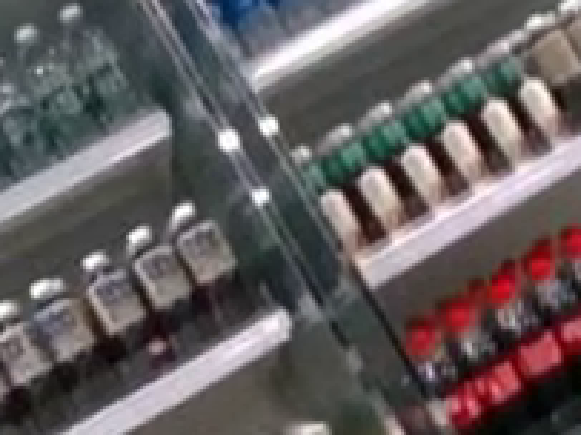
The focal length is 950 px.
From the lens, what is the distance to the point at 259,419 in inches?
61.64

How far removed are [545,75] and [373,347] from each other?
1.839 ft

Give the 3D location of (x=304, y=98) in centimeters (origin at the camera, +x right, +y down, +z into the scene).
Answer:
(2.0, -19.2, 155.5)

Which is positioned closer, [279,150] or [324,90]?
[279,150]

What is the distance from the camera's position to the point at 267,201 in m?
1.234

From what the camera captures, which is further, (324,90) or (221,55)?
(324,90)

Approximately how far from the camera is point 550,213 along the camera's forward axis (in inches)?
68.85

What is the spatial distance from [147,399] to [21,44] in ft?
2.015

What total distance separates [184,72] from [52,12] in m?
0.397

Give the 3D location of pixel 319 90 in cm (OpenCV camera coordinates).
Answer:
(4.3, -20.7, 156.2)

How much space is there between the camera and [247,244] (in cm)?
131.7

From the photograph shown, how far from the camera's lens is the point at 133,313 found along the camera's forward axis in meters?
1.299

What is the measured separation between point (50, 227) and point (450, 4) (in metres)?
0.752

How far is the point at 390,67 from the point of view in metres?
1.629

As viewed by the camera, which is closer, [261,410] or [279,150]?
[279,150]

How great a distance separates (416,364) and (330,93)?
0.494 m

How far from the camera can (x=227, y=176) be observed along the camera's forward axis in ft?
4.164

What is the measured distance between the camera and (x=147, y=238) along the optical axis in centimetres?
133.5

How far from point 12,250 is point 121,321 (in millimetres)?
242

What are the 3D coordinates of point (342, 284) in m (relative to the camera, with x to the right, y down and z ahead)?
(0.064, 0.088, 1.232)

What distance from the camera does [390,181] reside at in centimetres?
141.7
